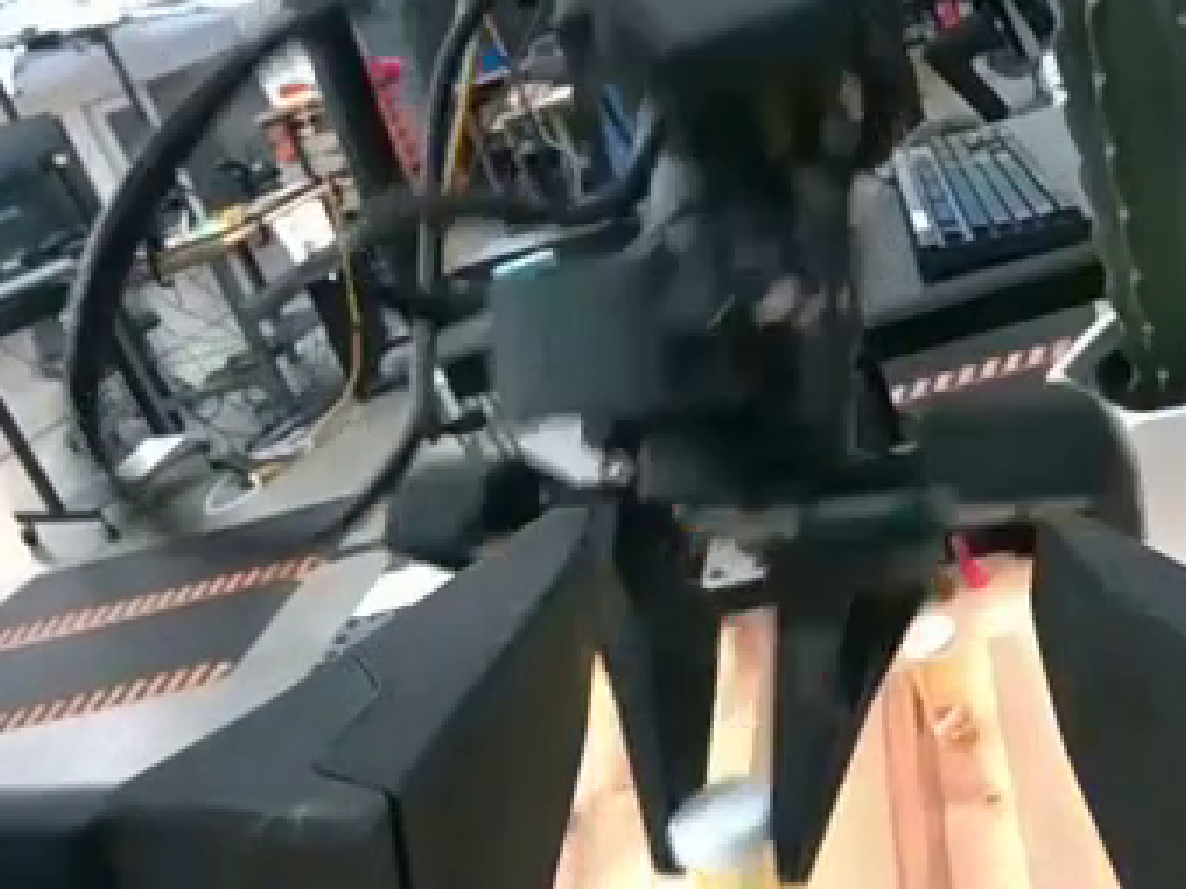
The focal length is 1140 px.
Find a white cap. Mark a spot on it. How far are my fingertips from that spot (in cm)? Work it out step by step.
Where the fingertips would meet: pixel (821, 559), depth ≈ 11.0 cm
White cap: pixel (718, 827), depth ≈ 24.9 cm
Forward = object depth - fingertip depth = 24.9 - 11.0 = 13.9 cm
Right of the fingertips ≈ -1.0 cm
Down from the fingertips ≈ 8.4 cm
Distance = √(forward² + right² + down²) = √(13.9² + (-1.0)² + 8.4²) = 16.3 cm
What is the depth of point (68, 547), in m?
3.980
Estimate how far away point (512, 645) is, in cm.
7.6
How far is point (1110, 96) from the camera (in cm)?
47.5
